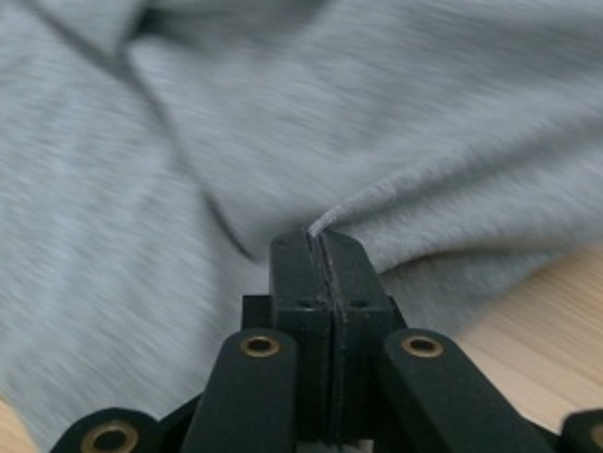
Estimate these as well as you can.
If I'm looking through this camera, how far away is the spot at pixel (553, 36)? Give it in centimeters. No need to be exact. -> 16 cm
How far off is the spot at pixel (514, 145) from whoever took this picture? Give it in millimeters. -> 142 mm
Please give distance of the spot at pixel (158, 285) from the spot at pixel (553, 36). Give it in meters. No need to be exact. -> 0.15 m
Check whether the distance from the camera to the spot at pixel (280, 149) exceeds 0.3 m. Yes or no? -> No
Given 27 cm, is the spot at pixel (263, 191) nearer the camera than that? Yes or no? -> Yes
